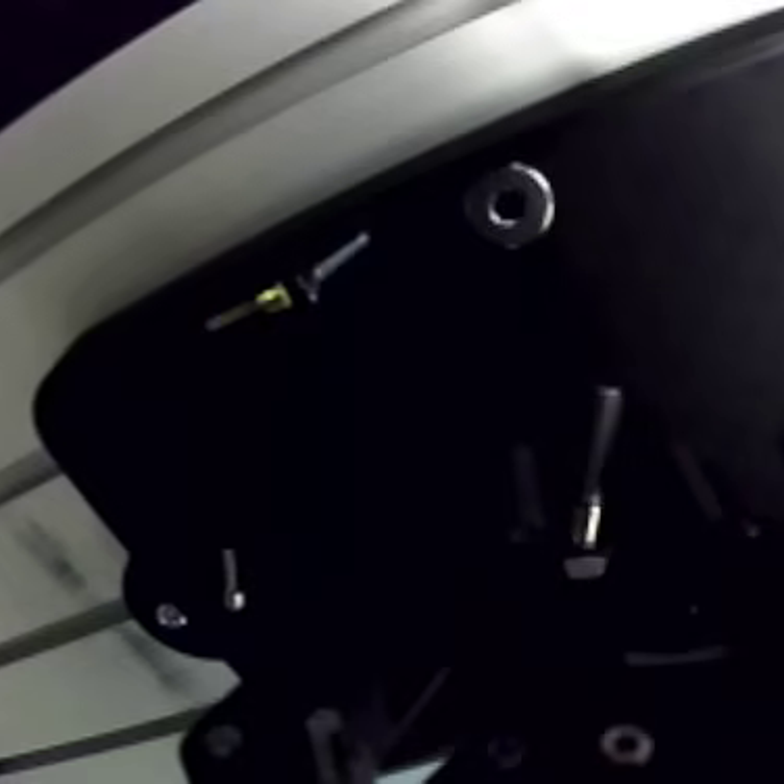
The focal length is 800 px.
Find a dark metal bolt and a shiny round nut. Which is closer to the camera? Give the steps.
Dark metal bolt: pixel (591, 484), depth ≈ 18.0 cm
Shiny round nut: pixel (509, 203), depth ≈ 15.6 cm
Compare the depths: 15.6 < 18.0
Closer: shiny round nut
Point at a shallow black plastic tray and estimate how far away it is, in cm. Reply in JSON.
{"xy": [728, 253], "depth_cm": 16.3}
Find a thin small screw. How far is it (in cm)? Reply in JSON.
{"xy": [276, 297], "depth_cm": 15.8}
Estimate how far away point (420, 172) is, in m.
0.15
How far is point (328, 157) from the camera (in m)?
0.16
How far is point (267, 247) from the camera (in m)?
0.15
